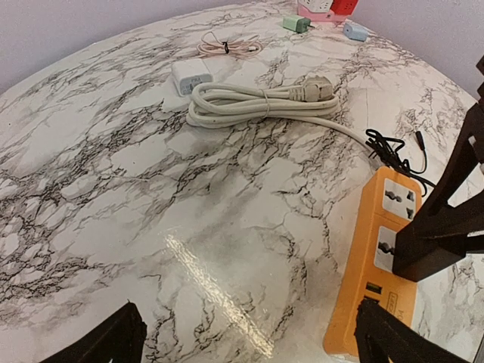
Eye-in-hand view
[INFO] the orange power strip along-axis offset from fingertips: 3.9 inches
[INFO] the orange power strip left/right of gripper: right
